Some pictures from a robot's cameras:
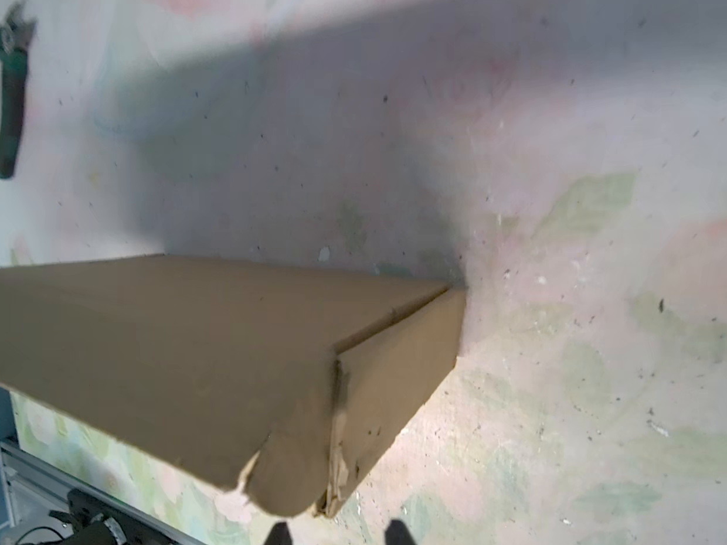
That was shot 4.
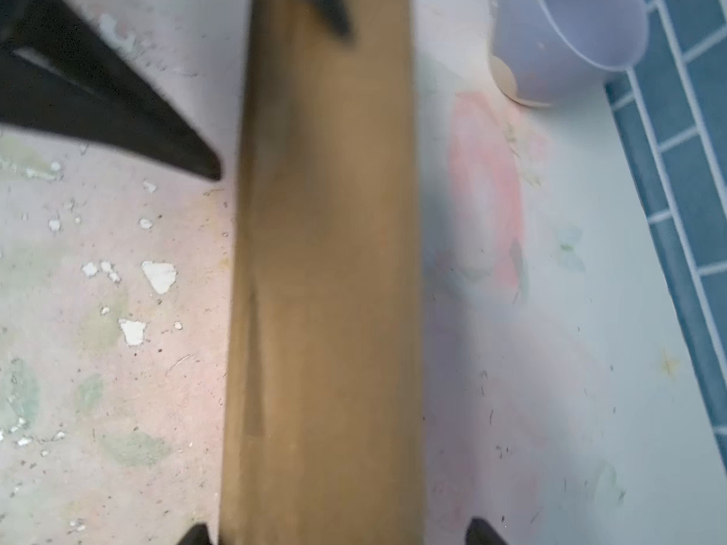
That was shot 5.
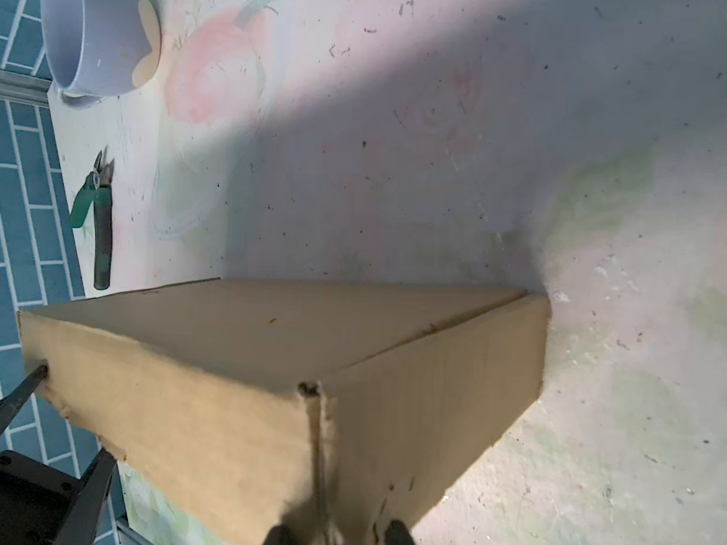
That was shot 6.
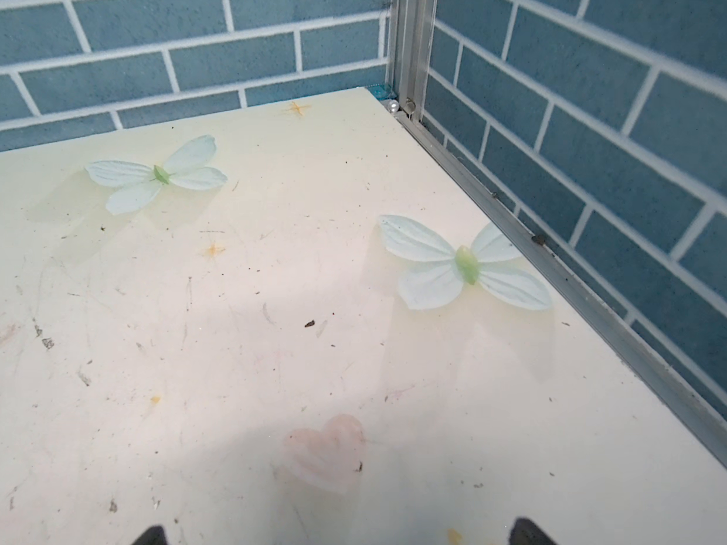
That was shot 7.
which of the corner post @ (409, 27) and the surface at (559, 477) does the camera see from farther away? Of the corner post @ (409, 27) and the surface at (559, 477), the more distant from the viewpoint is the corner post @ (409, 27).
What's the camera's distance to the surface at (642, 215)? The camera is separated from the surface at (642, 215) by 0.262 meters.
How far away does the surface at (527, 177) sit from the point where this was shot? The range from the camera to the surface at (527, 177) is 0.346 meters.
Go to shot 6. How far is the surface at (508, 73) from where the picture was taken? The distance between the lens and the surface at (508, 73) is 0.211 meters.
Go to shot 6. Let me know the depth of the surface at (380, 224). The distance from the camera to the surface at (380, 224) is 0.262 meters.
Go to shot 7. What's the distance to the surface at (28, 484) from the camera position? From the look of it, the surface at (28, 484) is 0.150 meters from the camera.
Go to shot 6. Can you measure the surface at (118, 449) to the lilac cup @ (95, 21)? Going straight from the surface at (118, 449) to the lilac cup @ (95, 21) covers 0.351 meters.
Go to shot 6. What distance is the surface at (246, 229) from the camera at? The camera is separated from the surface at (246, 229) by 0.349 meters.
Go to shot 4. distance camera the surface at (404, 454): The z-distance from the camera to the surface at (404, 454) is 0.293 meters.
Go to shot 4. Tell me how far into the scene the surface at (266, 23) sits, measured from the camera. The camera sees the surface at (266, 23) at a depth of 0.308 meters.
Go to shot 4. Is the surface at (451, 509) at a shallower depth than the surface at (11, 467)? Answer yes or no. Yes.
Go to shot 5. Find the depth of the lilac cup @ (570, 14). From where the picture was taken, the lilac cup @ (570, 14) is about 0.385 meters away.
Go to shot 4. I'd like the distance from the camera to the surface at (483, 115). The camera sees the surface at (483, 115) at a depth of 0.253 meters.
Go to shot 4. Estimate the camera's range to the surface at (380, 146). The camera sees the surface at (380, 146) at a depth of 0.280 meters.
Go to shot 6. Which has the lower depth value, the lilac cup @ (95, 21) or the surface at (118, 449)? Of the lilac cup @ (95, 21) and the surface at (118, 449), the camera is closer to the surface at (118, 449).
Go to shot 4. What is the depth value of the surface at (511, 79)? From the lens, the surface at (511, 79) is about 0.246 meters away.
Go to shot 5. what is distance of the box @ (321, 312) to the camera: The box @ (321, 312) sits 0.098 meters from the camera.
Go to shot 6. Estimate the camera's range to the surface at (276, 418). The distance between the camera and the surface at (276, 418) comes out to 0.080 meters.
